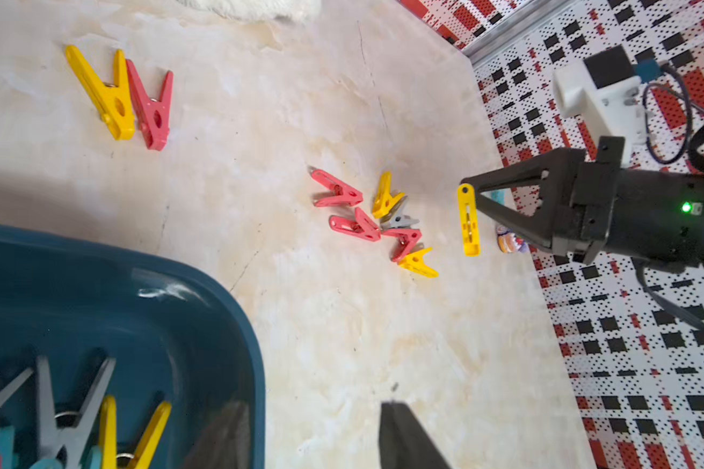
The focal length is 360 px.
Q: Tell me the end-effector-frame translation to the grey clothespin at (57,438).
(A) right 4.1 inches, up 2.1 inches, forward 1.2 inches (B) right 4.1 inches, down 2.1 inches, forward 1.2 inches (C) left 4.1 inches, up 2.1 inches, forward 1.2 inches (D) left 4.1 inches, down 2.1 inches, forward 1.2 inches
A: (D) left 4.1 inches, down 2.1 inches, forward 1.2 inches
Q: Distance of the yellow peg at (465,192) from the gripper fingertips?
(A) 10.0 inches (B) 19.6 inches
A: (A) 10.0 inches
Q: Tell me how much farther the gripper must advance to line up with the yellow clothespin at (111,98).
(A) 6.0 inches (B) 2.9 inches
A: (A) 6.0 inches
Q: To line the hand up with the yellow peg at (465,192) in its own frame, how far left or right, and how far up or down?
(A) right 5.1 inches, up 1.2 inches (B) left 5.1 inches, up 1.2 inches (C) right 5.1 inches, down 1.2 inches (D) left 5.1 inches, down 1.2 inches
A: (C) right 5.1 inches, down 1.2 inches
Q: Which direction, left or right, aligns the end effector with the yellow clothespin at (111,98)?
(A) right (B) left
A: (B) left
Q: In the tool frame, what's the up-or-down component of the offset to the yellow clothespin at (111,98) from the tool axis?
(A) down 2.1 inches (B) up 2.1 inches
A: (B) up 2.1 inches
